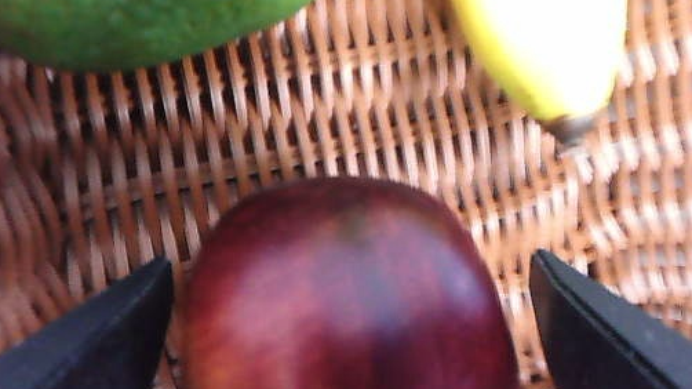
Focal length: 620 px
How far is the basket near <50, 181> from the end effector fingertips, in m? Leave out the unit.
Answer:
0.07
